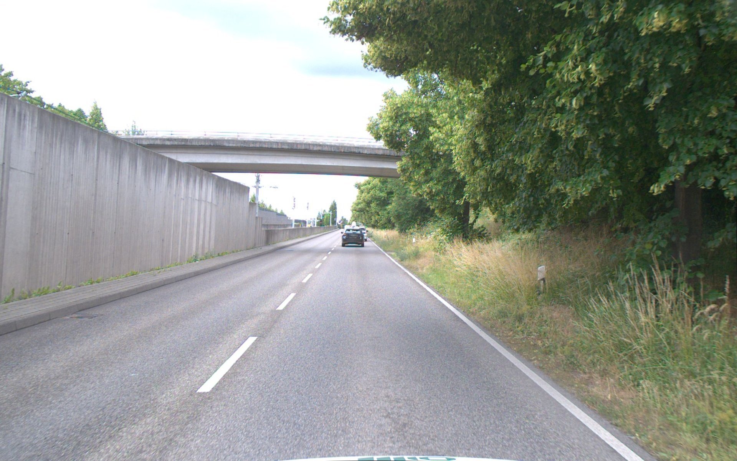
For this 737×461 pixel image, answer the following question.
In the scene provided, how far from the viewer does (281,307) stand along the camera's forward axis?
12.1m

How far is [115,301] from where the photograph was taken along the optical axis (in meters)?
12.5

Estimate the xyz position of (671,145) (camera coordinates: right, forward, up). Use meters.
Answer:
(3.07, 6.40, 0.80)

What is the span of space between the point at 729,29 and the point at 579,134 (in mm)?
1722

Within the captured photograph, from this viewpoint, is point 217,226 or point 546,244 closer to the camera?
point 546,244

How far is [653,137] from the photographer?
6.56 m

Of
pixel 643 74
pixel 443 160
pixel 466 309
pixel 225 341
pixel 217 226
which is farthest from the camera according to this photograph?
pixel 217 226

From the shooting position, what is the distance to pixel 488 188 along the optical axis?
38.7 ft

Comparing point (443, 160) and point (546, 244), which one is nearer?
point (546, 244)

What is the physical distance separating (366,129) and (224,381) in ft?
56.7

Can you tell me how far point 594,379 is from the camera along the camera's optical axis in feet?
21.8

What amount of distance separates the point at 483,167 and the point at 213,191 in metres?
15.9

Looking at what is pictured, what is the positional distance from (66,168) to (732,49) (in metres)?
11.6

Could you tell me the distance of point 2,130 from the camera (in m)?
10.2

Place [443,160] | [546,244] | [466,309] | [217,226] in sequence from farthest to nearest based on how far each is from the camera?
1. [217,226]
2. [443,160]
3. [546,244]
4. [466,309]

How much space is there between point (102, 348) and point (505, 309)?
263 inches

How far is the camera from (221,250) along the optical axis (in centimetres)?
2736

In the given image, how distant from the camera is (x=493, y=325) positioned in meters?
10.0

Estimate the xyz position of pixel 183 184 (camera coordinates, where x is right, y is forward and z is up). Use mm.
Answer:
(-6465, 20960, 1365)

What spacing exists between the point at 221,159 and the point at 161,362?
104 feet

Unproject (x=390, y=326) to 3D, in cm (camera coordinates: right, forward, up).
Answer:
(25, 995, -152)

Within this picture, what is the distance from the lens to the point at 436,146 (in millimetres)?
21682
